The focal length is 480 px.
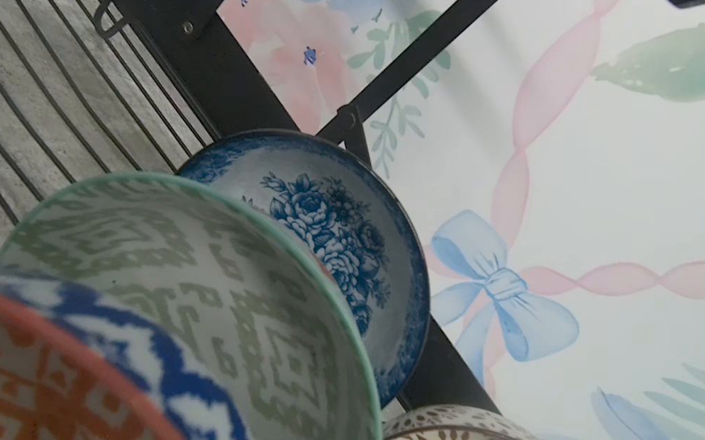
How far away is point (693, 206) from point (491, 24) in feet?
0.624

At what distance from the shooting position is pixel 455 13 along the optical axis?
0.732ft

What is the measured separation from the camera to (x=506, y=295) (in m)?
0.414

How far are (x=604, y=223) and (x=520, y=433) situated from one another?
0.239m

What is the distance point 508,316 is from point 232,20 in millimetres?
330

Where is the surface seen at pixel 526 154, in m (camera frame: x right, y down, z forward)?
(0.131, -0.047, 0.374)

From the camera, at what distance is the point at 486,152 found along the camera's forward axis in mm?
380

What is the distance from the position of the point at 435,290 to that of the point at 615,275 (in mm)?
141

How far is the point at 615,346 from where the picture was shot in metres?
0.406

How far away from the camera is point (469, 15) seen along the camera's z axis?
0.727 feet

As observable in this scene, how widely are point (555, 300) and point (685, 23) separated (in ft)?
0.674

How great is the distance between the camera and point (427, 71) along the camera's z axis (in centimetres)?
37.1

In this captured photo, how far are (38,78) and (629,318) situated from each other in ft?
1.431

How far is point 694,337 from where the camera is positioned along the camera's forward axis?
0.388 metres

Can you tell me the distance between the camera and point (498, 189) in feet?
1.270

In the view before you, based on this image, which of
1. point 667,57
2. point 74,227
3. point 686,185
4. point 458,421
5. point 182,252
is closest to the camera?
point 74,227

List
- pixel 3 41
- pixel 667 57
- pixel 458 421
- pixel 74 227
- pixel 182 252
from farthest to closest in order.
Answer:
pixel 667 57
pixel 3 41
pixel 458 421
pixel 182 252
pixel 74 227

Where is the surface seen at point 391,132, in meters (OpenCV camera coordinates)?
(0.030, -0.066, 0.393)

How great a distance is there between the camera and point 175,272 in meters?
0.161

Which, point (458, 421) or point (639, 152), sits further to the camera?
point (639, 152)

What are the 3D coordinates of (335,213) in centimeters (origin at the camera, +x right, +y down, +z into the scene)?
(-0.9, -0.2, 21.7)

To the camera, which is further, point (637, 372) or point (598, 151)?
point (637, 372)
